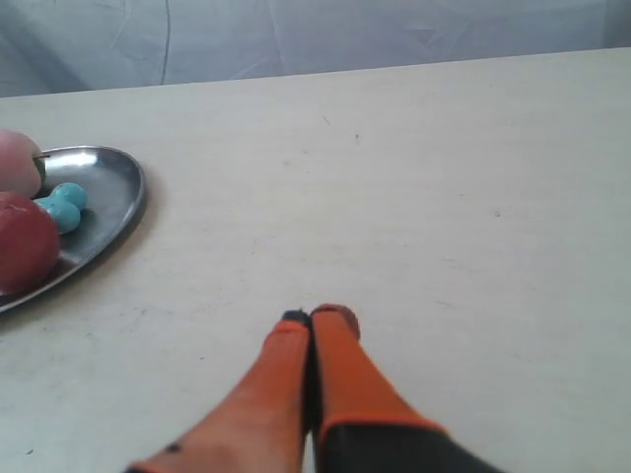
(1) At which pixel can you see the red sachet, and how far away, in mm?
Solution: The camera can't see the red sachet from here.
(2) I need to know which of the plate and pixel (x=470, y=369) is farther from the camera. Tell me briefly.
Solution: The plate is deeper.
(3) Which is at less depth: pixel (x=341, y=341) or pixel (x=81, y=254)? Tell me briefly.
Solution: Pixel (x=341, y=341) is nearer the lens.
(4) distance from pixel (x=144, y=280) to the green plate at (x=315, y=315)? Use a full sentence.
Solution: I don't see the green plate anywhere in the frame.
